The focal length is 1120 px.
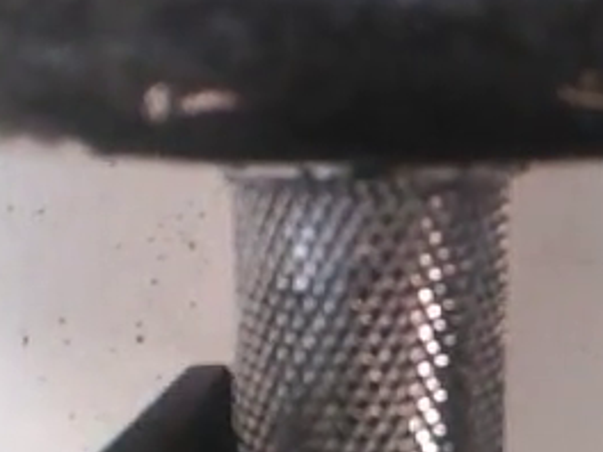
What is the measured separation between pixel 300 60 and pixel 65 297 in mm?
103

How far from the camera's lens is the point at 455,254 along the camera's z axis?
90 mm

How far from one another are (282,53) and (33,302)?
0.341 feet

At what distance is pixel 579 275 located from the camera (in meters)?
0.154

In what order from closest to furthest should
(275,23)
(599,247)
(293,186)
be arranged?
1. (275,23)
2. (293,186)
3. (599,247)

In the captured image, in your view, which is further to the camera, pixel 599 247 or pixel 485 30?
pixel 599 247

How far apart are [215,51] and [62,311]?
0.102 m

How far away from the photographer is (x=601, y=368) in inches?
6.20

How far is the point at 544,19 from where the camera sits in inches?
1.97

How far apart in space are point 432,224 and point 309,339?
14 mm

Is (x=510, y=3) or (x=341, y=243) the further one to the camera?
(x=341, y=243)

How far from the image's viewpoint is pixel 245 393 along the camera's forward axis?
100 millimetres

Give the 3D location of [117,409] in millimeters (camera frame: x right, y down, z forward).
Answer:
(-23, 23, 150)

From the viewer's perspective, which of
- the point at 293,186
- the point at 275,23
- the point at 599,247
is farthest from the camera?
the point at 599,247

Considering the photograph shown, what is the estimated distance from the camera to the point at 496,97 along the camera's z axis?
1.99 inches

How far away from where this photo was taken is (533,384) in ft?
0.514

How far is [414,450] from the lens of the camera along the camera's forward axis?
0.094 metres

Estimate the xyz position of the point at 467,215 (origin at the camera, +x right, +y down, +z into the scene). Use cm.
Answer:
(1.3, -0.1, 9.0)

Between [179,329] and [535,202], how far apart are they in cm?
5.0

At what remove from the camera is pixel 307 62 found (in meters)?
0.050

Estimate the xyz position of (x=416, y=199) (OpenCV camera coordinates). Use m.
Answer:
(0.009, -0.002, 0.087)

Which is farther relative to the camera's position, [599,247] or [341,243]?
[599,247]
